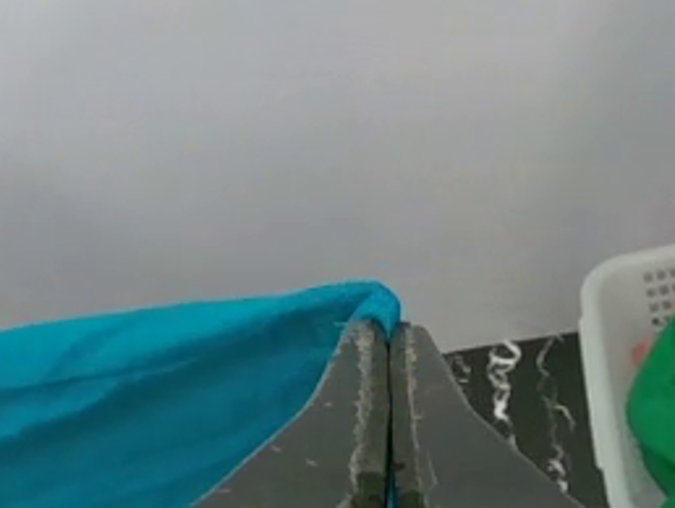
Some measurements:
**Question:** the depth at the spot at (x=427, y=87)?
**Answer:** That's 77.0 cm.

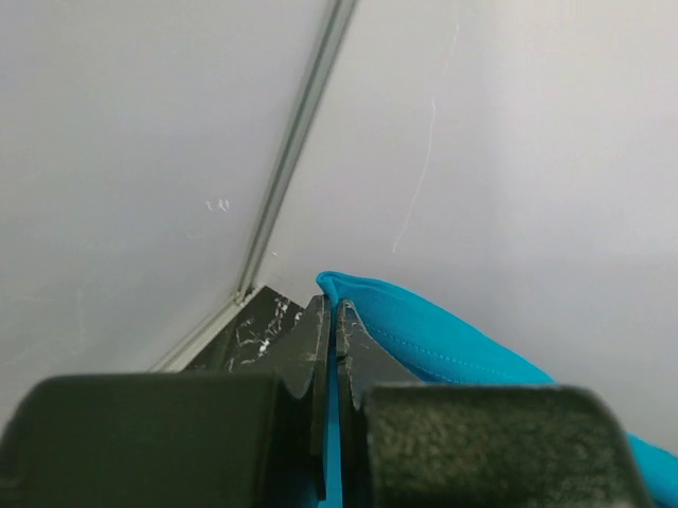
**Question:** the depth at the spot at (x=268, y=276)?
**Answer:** That's 86.9 cm.

